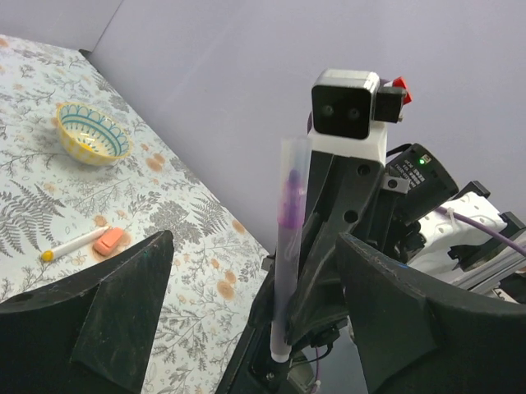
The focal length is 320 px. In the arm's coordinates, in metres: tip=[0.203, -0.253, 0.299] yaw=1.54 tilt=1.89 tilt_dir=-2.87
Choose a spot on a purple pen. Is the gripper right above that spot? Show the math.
Purple pen: pixel (297, 149)
Going straight down, the gripper lands at: (253, 238)
Gap right in the image ≈ -0.016 m (measured in the arm's xy plane; from this camera angle, the point appears right of the landing spot)
Gap up in the image ≈ -0.001 m
Image right, in the arm's axes = (cos(yaw), sin(yaw)) = (cos(1.54), sin(1.54)) = (0.031, 1.000)
Image up, in the arm's axes = (-sin(yaw), cos(yaw)) = (-1.000, 0.031)
Move = gap right · image right + gap up · image up = -0.016 · (0.031, 1.000) + (-0.001) · (-1.000, 0.031) = (0.001, -0.016) m
Goal = tip + move = (0.203, -0.253) + (0.001, -0.016) = (0.204, -0.269) m
Length of the move = √(0.001² + (-0.016)²) = 0.016 m
Lined up (within 0.02 m)? 0.016 < 0.02, so yes
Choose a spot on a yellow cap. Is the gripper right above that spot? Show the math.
Yellow cap: pixel (46, 256)
Going straight down, the gripper lands at: (253, 238)
Gap right in the image ≈ -0.086 m
Gap up in the image ≈ 0.176 m (measured in the arm's xy plane; from this camera angle, the point appears below the landing spot)
Image right, in the arm's axes = (cos(yaw), sin(yaw)) = (cos(1.54), sin(1.54)) = (0.031, 1.000)
Image up, in the arm's axes = (-sin(yaw), cos(yaw)) = (-1.000, 0.031)
Move = gap right · image right + gap up · image up = -0.086 · (0.031, 1.000) + 0.176 · (-1.000, 0.031) = (-0.179, -0.081) m
Goal = tip + move = (0.203, -0.253) + (-0.179, -0.081) = (0.024, -0.334) m
Length of the move = √((-0.179)² + (-0.081)²) = 0.196 m
Lined up (within 0.02 m)? 0.196 ≥ 0.02, so no
